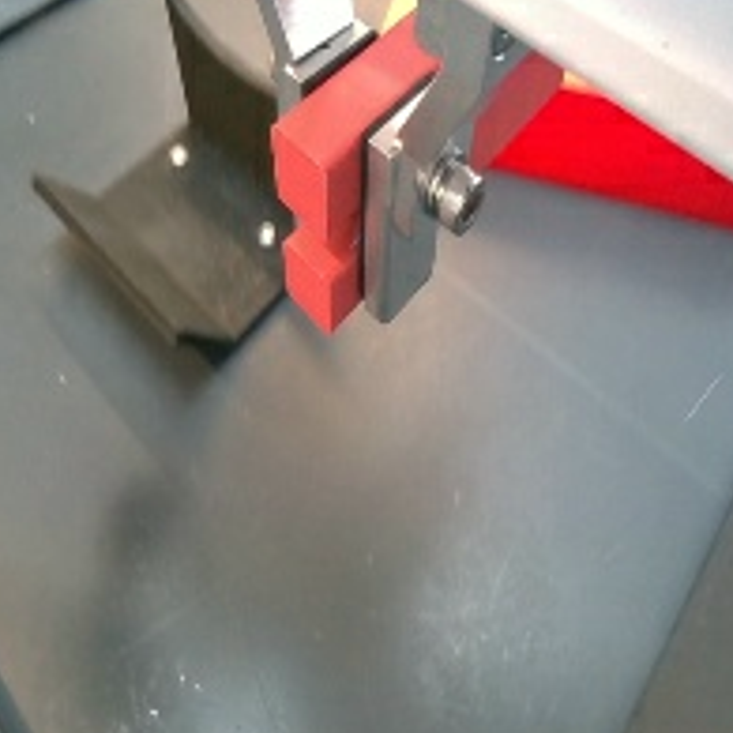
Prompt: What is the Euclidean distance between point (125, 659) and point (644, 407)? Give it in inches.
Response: The distance is about 9.5 in.

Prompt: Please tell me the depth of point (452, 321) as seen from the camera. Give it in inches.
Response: Around 11.8 in.

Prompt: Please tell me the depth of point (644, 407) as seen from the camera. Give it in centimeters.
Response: 27.9 cm from the camera.

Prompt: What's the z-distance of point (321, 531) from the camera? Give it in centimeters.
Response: It's about 25.0 cm away.

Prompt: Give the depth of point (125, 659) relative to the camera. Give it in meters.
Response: About 0.224 m from the camera.

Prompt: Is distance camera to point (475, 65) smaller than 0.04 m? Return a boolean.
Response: False

